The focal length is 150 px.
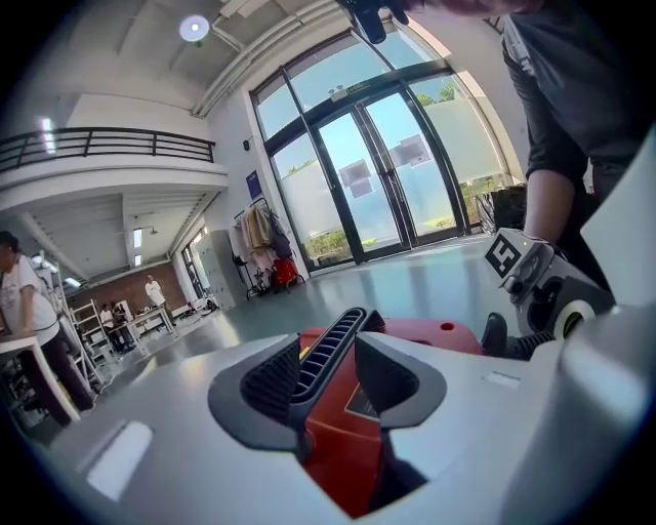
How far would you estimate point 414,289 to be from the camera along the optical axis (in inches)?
41.85

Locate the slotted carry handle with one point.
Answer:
(330, 350)

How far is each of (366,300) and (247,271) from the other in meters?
2.388

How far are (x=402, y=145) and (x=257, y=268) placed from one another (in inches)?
114.12

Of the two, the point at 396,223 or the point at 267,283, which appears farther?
the point at 267,283

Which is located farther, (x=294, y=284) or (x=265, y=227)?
(x=294, y=284)

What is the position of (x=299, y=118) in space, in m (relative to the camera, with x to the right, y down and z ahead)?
(-0.475, -2.411, 2.058)

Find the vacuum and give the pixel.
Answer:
(340, 452)

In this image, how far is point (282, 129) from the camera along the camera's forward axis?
221.8 centimetres

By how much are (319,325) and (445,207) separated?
2183 millimetres

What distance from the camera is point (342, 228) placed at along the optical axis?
2.377 metres

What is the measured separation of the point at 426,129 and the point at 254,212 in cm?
275.2

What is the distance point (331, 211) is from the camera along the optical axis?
2.390 m

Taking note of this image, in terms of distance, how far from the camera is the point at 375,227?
86.91 inches

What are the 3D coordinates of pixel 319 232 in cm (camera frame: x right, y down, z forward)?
(-14.4, -47.3, 256.8)

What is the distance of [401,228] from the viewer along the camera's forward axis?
2.056 metres

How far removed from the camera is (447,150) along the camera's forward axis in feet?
4.916

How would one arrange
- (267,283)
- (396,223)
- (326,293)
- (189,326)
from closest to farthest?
(326,293)
(396,223)
(267,283)
(189,326)

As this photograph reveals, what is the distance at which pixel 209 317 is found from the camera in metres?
3.205
